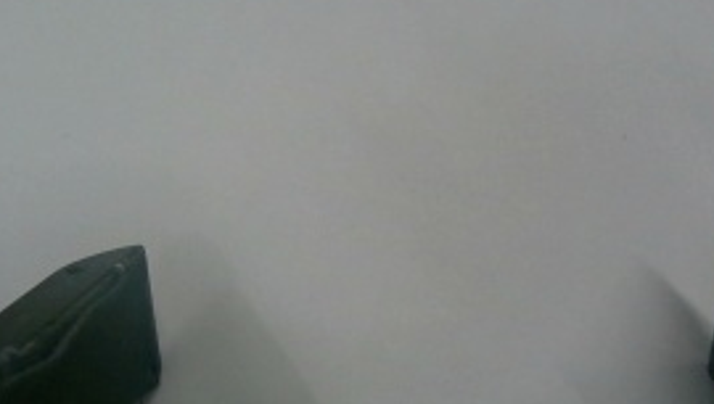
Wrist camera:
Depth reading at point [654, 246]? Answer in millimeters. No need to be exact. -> 111 mm from the camera.
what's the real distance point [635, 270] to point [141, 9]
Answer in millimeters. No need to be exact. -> They're about 127 mm apart.
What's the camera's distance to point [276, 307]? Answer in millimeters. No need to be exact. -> It's 108 mm away.
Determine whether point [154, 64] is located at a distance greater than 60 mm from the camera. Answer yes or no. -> Yes
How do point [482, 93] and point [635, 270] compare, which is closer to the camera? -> Looks like point [635, 270].
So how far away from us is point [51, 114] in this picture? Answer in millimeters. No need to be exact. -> 129 mm from the camera.
